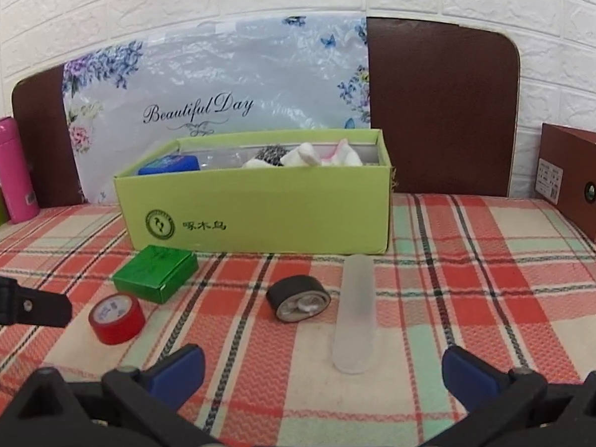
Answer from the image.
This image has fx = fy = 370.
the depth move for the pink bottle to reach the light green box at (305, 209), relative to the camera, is closer
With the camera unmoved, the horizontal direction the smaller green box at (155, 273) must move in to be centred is right.
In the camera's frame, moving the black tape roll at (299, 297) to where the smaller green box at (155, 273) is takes 13.0 cm left, 1.5 cm up and 3.5 cm forward.
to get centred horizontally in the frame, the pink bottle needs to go right.
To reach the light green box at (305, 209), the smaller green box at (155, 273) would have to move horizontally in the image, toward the right.
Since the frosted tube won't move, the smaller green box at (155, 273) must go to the right in the image to meet it.
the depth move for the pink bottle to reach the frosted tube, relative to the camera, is closer
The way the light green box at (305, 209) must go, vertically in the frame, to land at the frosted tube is down.
